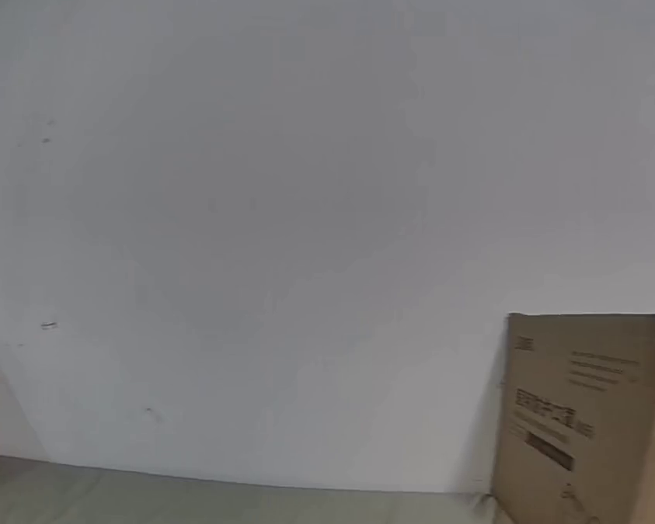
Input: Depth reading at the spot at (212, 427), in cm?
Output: 105.7
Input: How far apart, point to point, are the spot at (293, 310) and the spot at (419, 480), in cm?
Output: 55.5
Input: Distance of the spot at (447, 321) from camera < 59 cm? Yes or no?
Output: no
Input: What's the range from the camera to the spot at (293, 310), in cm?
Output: 110.1
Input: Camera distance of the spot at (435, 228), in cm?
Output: 112.6
